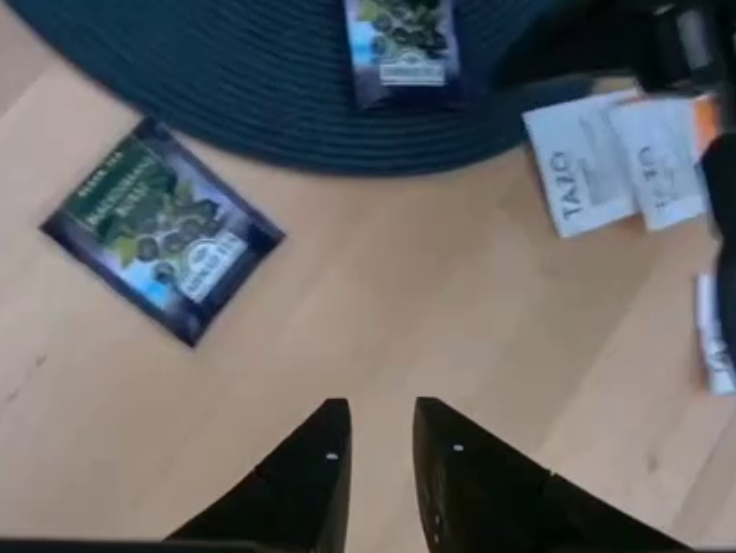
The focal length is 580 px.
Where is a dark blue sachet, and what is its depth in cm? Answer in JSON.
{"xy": [166, 228], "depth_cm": 23.9}
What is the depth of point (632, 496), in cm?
30.4
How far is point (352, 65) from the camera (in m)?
0.265
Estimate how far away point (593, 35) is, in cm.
21.4
